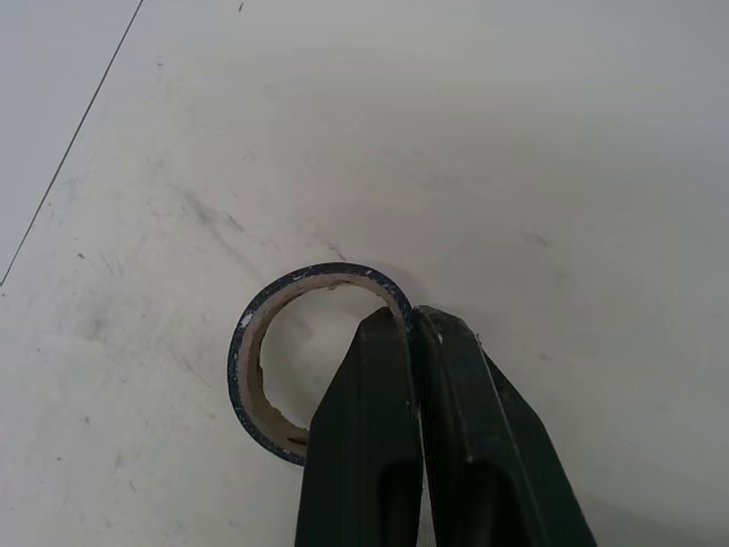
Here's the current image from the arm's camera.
Quick sanity check: the surface at (519, 194) more than 5.2cm out from the camera? Reply YES or NO.
YES
Quick sanity check: the dark tape roll at (326, 274) more than 18cm out from the camera? Reply YES or NO.
NO
Quick sanity check: the surface at (635, 465) more than 5cm out from the camera? Reply YES or NO.
YES
Quick sanity check: the surface at (172, 225) more than 10cm out from the camera? Reply YES or NO.
YES
Quick sanity check: the surface at (527, 235) more than 20cm out from the camera? Reply YES or NO.
NO
Quick sanity check: the surface at (340, 238) more than 22cm out from the camera? Reply YES or NO.
NO
